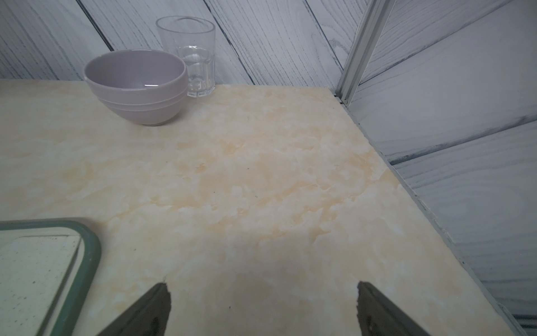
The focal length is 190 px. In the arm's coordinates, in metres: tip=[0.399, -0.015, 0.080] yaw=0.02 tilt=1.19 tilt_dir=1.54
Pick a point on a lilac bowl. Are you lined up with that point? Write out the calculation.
Lilac bowl: pixel (136, 81)
Where the gripper would land if lowered straight down: (256, 307)
Error right in the picture ≈ -0.209 m
Error up in the picture ≈ 0.283 m
Picture right, in the arm's axes = (cos(yaw), sin(yaw)) = (cos(0.02), sin(0.02)) = (1.000, 0.020)
Picture up, in the arm's axes = (-sin(yaw), cos(yaw)) = (-0.020, 1.000)
Move = error right × picture right + error up × picture up = -0.209 × (1.000, 0.020) + 0.283 × (-0.020, 1.000) = (-0.215, 0.279) m
Target = tip + move = (0.399, -0.015) + (-0.215, 0.279) = (0.184, 0.264) m
Length of the move = √((-0.215)² + 0.279²) = 0.352 m
Lined up (within 0.02 m)? 0.352 ≥ 0.02, so no
